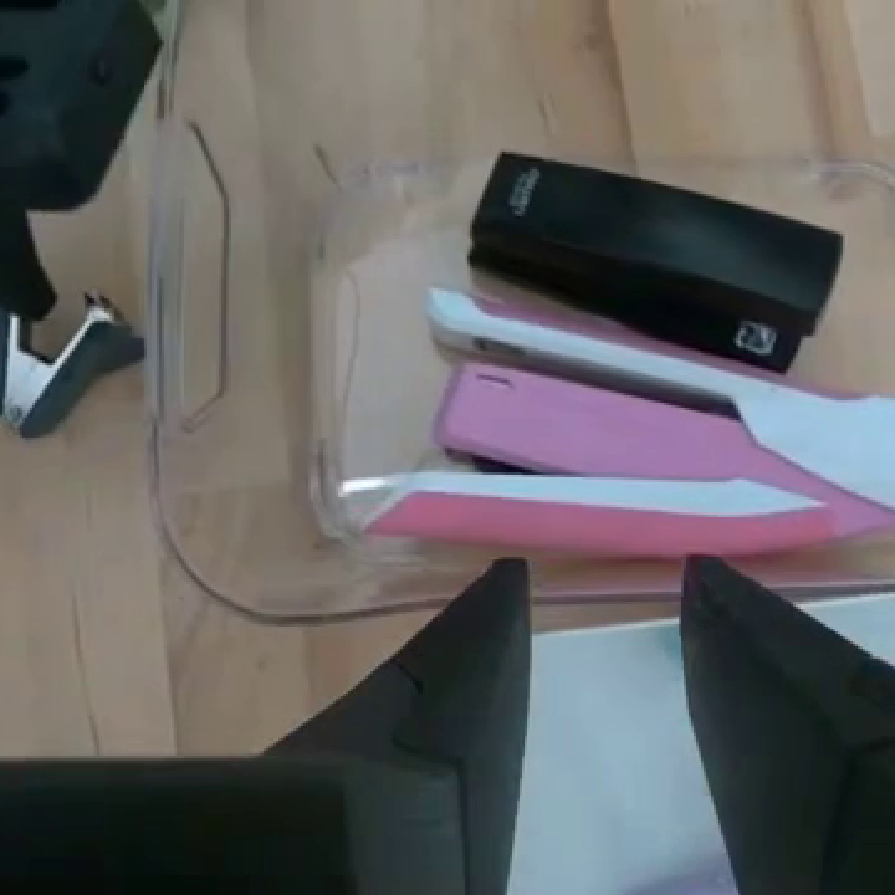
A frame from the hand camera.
Question: How far forward must the end effector still travel before its fingertips come level with the pink-and-white stapler at (x=655, y=461), in millimetres?
Answer: 142

Question: Teleop question: on the wrist feed, do I drive up or down to aim at the black stapler at (x=655, y=257)?
Answer: up

Question: Which way, and how far, should the hand shift sideways to be centered on the pink-and-white stapler at (x=655, y=461), in millimetres? Use signs: + is right.
Answer: +27

Question: Left or right: which way must the jaws travel to line up with the black stapler at (x=655, y=257)?
Answer: right

Question: How far forward must the end effector still travel before its fingertips come level with the black stapler at (x=655, y=257), in millimetres?
Answer: 155

